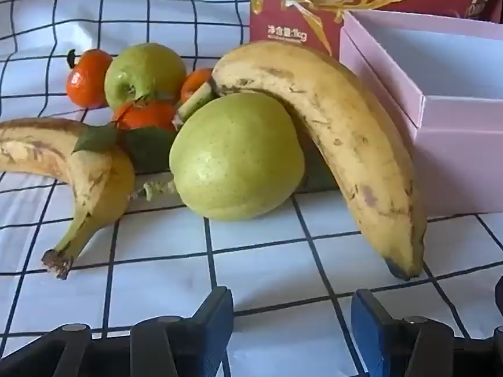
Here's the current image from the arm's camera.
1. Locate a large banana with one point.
(x=346, y=145)
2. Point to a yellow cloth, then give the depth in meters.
Yellow cloth not visible
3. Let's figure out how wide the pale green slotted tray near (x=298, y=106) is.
Not found
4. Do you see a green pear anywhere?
Yes
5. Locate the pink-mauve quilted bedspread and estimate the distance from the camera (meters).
Not in the image
